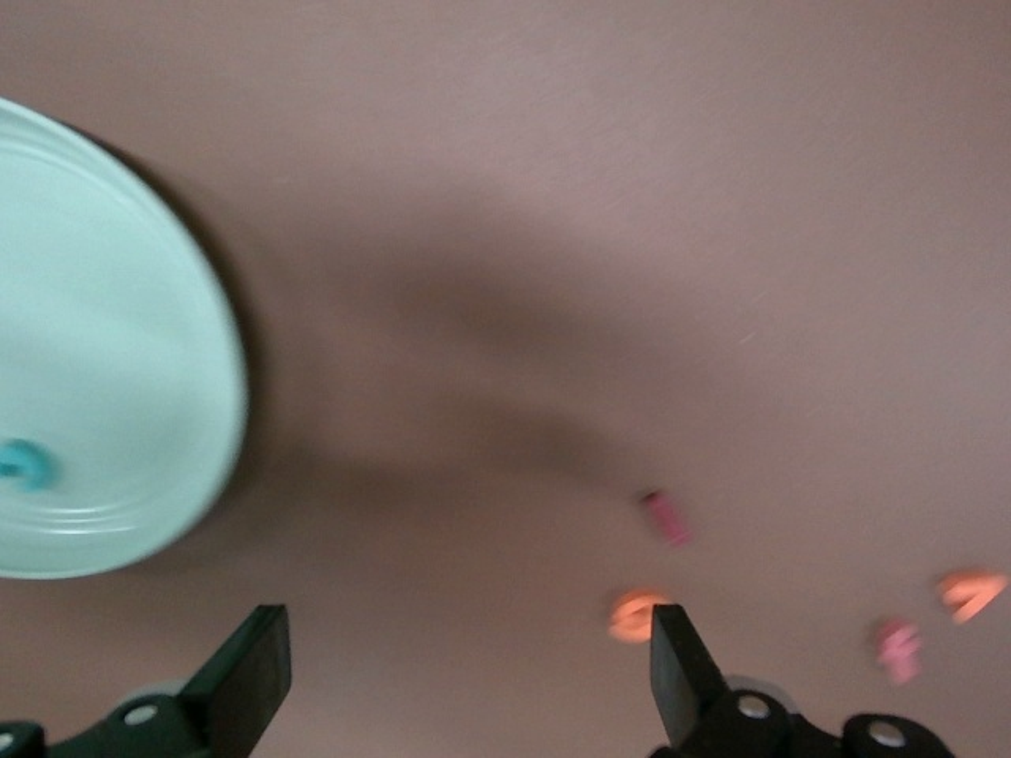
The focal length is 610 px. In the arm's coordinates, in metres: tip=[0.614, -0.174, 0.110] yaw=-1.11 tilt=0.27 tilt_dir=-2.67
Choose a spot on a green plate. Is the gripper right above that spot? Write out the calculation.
Green plate: pixel (95, 363)
Going straight down, the gripper lands at: (485, 433)
Offset right in the picture ≈ -0.165 m
Offset up in the picture ≈ 0.037 m
Picture right, in the arm's axes = (cos(yaw), sin(yaw)) = (cos(-1.11), sin(-1.11)) = (0.445, -0.896)
Picture up, in the arm's axes = (-sin(yaw), cos(yaw)) = (0.896, 0.445)
Move = offset right × picture right + offset up × picture up = -0.165 × (0.445, -0.896) + 0.037 × (0.896, 0.445) = (-0.040, 0.164) m
New position = tip + move = (0.614, -0.174) + (-0.040, 0.164) = (0.574, -0.010) m
Distance to move = √((-0.040)² + 0.164²) = 0.169 m
Lined up (within 0.02 m)? 0.169 ≥ 0.02, so no
